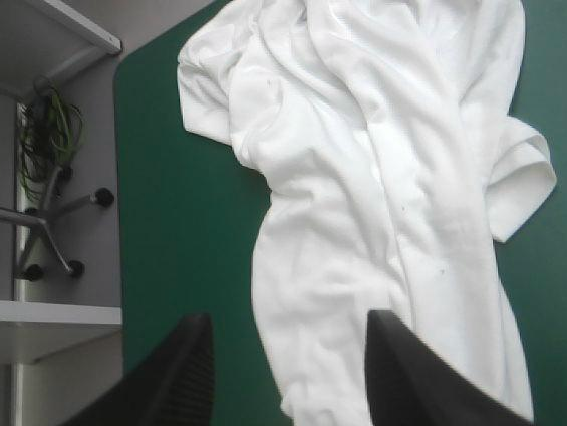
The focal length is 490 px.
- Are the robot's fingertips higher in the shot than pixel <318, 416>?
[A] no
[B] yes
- [B]
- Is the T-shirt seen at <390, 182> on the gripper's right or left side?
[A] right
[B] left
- [A]
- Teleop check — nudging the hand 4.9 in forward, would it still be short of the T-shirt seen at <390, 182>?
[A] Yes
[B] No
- [A]
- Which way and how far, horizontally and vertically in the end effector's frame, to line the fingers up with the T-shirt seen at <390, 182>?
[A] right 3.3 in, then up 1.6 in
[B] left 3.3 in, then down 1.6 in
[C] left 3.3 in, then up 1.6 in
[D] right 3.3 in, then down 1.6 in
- [D]
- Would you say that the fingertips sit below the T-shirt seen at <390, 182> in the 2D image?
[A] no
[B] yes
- [B]
